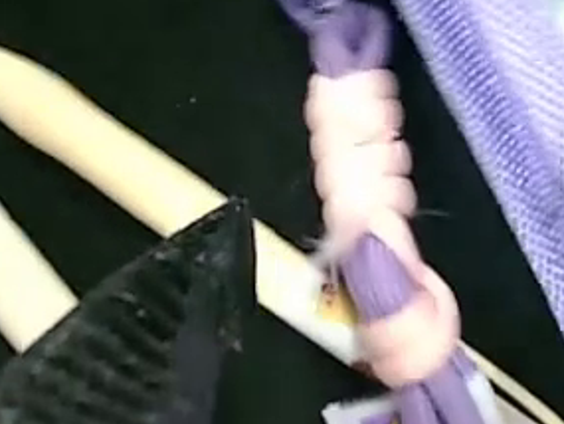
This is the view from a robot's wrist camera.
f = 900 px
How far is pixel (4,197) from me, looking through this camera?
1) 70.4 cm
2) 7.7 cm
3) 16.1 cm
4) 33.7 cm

3

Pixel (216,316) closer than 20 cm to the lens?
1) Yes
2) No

1

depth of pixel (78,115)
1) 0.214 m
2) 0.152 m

2

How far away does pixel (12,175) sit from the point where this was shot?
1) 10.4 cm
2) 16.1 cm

2

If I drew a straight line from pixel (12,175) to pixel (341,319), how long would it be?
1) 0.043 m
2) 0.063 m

2

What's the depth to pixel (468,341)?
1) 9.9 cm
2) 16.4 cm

2

